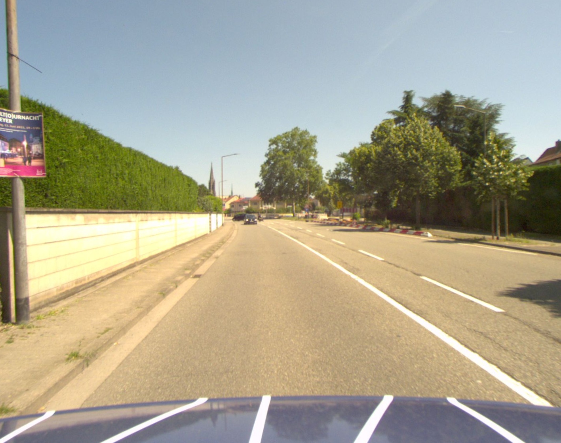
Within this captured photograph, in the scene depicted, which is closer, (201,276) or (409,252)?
(201,276)

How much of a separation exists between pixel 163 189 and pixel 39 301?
10.5 m

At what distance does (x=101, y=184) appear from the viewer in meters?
9.51

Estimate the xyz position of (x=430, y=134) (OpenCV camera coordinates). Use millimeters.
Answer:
(11060, -6528, 27256)

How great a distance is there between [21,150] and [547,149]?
72.4 m

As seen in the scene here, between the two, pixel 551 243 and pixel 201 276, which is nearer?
pixel 201 276

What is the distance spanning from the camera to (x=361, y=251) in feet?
44.2

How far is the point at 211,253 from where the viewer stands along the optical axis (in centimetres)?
1439

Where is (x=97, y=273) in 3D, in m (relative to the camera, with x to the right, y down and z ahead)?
(-3.90, 1.11, 7.53)

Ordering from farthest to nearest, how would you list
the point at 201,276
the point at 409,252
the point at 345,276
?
the point at 409,252 → the point at 201,276 → the point at 345,276

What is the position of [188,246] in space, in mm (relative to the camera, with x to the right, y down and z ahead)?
(-4524, 1187, 17334)

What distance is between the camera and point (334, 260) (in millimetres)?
11146

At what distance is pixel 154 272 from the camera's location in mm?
9660

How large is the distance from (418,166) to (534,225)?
8.19 metres

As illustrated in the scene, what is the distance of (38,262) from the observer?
545 cm

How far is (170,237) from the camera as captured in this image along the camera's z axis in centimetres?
1397

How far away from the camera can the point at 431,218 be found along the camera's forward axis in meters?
36.6

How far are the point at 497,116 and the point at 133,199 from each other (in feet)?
168

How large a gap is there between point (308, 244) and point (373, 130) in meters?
27.4

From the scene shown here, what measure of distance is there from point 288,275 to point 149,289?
322cm

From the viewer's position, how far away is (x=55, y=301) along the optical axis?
5921 mm

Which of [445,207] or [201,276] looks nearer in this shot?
[201,276]

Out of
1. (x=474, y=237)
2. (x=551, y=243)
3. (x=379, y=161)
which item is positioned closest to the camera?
(x=551, y=243)
